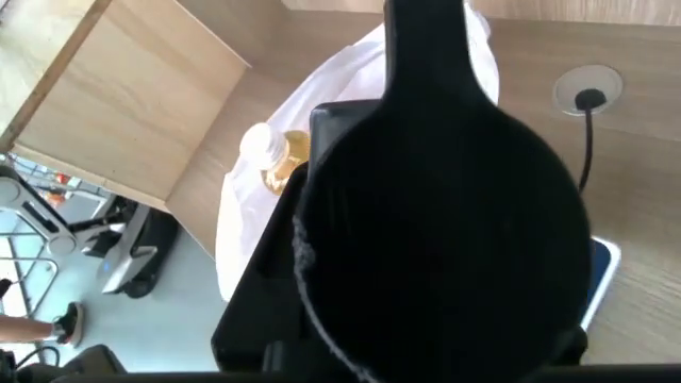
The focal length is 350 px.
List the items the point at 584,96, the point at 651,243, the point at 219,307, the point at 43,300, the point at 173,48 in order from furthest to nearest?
1. the point at 43,300
2. the point at 219,307
3. the point at 173,48
4. the point at 584,96
5. the point at 651,243

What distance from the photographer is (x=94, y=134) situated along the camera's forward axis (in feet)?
1.89

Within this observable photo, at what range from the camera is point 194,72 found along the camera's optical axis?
0.65m

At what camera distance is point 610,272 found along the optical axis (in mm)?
236

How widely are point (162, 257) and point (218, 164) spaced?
1.47 meters

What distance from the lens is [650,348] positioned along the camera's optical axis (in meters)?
0.26

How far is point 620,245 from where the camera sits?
0.954 ft

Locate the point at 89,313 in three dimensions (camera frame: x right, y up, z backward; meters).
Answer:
(-1.495, -0.743, -2.041)

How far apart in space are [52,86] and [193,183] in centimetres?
25.6

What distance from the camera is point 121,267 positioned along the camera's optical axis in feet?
5.59

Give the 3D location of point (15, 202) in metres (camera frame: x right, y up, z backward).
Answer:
(-1.394, -0.060, -1.468)

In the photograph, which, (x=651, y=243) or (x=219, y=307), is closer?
(x=651, y=243)

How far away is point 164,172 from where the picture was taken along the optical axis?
0.68 meters

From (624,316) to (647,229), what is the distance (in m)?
0.08

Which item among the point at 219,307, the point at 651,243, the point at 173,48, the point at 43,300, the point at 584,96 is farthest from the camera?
the point at 43,300

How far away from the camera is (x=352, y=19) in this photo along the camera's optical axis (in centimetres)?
60.7

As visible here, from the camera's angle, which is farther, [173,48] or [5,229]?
[5,229]

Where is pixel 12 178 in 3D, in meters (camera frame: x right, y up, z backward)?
(-1.381, 0.044, -1.441)

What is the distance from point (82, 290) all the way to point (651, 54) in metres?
2.81

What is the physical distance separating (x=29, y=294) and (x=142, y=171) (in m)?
2.84

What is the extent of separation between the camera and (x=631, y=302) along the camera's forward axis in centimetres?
27.3

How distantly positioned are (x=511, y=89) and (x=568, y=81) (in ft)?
0.18
